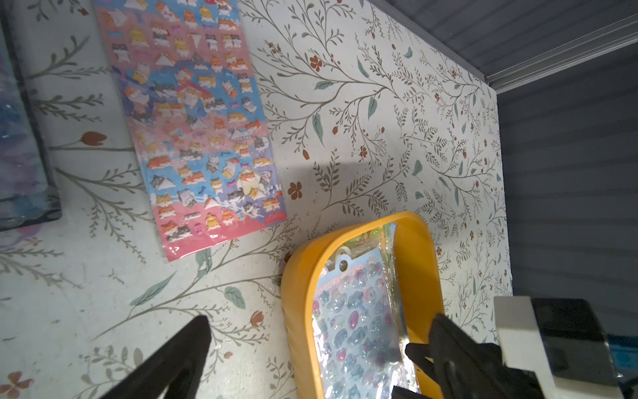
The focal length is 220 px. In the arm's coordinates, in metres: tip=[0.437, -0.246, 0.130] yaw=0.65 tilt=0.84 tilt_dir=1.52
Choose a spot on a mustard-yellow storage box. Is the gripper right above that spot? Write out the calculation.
Mustard-yellow storage box: pixel (415, 255)
Going straight down, the gripper lands at: (241, 281)
Offset right in the image ≈ 0.168 m
Offset up in the image ≈ 0.013 m
Image right, in the arm's axes = (cos(yaw), sin(yaw)) = (cos(0.65), sin(0.65)) = (0.796, 0.605)
Image up, in the arm's axes = (-sin(yaw), cos(yaw)) = (-0.605, 0.796)
Move = offset right · image right + offset up · image up = 0.168 · (0.796, 0.605) + 0.013 · (-0.605, 0.796) = (0.126, 0.112) m
New position = tip + move = (0.437, -0.246) + (0.126, 0.112) = (0.563, -0.134) m
Distance to move = √(0.126² + 0.112²) = 0.169 m
Lined up (within 0.02 m)? 0.169 ≥ 0.02, so no
